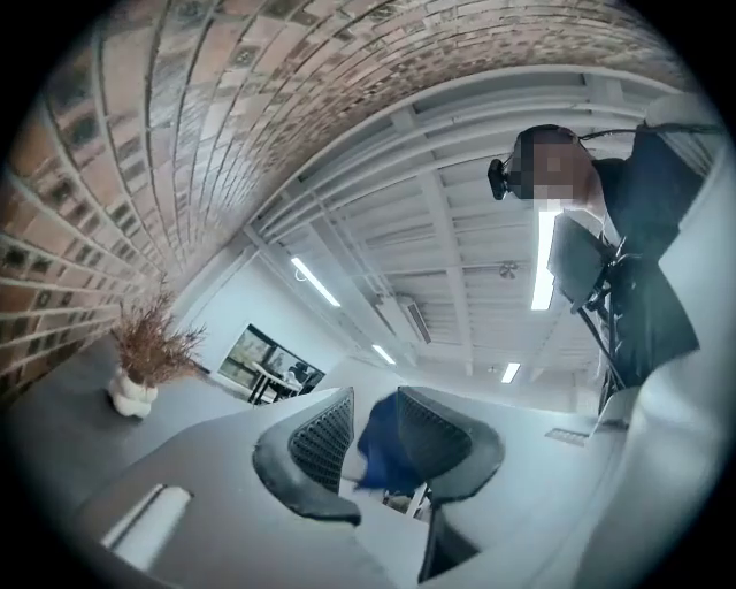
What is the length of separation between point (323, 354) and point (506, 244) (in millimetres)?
4836

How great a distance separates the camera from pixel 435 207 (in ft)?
5.251

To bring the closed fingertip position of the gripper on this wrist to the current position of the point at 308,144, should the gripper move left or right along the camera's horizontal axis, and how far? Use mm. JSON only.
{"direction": "left", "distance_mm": 397}

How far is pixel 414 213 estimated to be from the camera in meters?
1.962

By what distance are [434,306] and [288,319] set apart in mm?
3302

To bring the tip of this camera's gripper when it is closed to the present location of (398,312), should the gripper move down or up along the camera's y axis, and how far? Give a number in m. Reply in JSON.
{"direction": "down", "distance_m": 0.234}

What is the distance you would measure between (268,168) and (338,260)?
1961mm

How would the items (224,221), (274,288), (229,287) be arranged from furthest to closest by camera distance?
(274,288), (229,287), (224,221)

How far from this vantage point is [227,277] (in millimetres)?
2720

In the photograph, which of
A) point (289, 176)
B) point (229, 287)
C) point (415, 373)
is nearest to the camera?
point (289, 176)

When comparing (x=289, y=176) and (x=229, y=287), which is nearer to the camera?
(x=289, y=176)

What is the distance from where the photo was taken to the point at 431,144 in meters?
0.993

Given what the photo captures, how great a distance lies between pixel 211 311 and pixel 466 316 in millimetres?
4552

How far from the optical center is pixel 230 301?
2865mm

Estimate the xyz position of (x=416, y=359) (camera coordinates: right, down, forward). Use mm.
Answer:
(1352, 1896, 4996)

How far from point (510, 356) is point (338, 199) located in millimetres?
4592

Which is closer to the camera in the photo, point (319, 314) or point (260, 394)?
point (260, 394)

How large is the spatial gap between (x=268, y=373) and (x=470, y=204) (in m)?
3.847

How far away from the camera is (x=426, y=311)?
334.3 cm

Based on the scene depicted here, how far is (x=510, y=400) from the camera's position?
3091mm

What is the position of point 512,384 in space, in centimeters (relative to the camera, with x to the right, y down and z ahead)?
(342.1, 215.1, 329.3)

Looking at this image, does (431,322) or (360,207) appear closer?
(360,207)

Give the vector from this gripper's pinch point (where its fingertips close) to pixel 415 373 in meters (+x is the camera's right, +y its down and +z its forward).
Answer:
(1.264, 2.180, 4.642)

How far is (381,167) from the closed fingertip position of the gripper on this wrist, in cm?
163.3

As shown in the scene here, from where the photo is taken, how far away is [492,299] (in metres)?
2.440

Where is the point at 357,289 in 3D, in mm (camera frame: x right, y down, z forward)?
(-269, -135, 3105)

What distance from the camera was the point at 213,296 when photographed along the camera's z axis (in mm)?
2521
